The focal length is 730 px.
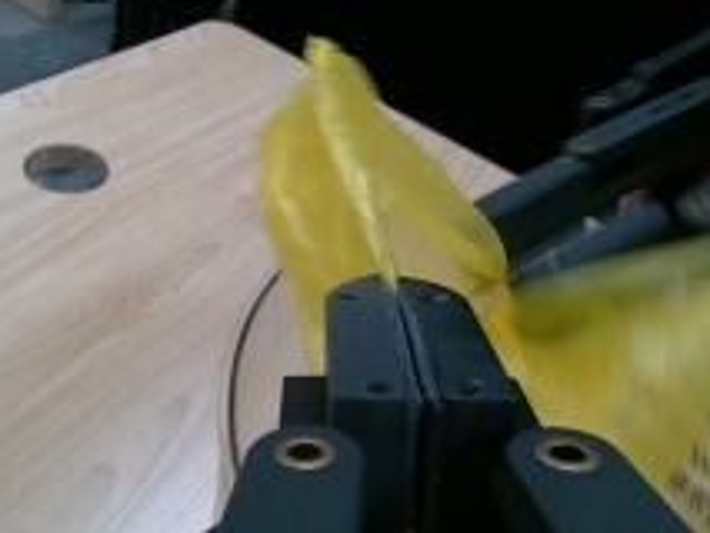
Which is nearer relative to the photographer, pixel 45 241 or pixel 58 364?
pixel 58 364

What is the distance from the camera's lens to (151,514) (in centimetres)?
28.6

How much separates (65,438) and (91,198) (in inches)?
6.59

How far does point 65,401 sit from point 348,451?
27.7 cm

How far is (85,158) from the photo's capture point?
44.5cm

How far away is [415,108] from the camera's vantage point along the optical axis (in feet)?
4.705

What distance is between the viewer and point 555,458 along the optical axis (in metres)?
0.074

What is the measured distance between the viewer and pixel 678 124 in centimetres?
19.8

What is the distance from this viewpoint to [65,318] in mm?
348

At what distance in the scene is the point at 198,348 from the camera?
35.6cm

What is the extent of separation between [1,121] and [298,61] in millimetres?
248

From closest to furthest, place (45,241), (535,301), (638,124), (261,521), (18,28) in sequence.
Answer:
(261,521)
(535,301)
(638,124)
(45,241)
(18,28)

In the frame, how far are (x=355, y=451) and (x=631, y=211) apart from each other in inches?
5.69

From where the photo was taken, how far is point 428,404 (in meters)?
0.080

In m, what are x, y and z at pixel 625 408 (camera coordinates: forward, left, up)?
(0.162, -0.060, -0.032)

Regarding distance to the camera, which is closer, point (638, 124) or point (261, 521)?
point (261, 521)

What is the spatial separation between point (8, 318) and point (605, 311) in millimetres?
281

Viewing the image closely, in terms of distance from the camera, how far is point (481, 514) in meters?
0.081

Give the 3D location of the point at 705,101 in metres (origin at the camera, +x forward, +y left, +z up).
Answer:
(0.197, -0.093, 0.044)

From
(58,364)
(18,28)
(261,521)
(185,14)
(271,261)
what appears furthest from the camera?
(18,28)

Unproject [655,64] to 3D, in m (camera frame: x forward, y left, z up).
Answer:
(0.221, -0.089, 0.060)

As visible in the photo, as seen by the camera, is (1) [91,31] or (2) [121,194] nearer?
(2) [121,194]
